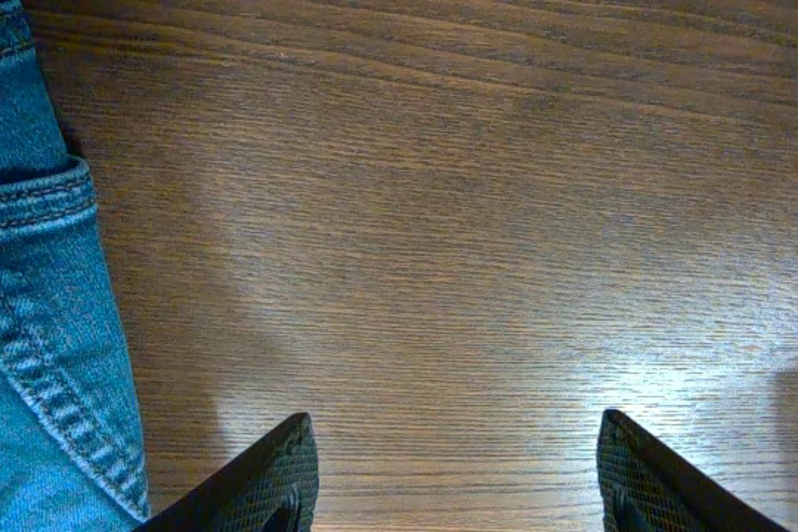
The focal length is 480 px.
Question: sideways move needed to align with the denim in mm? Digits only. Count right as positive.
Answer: -120

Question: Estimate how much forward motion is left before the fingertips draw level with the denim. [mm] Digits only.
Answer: 31

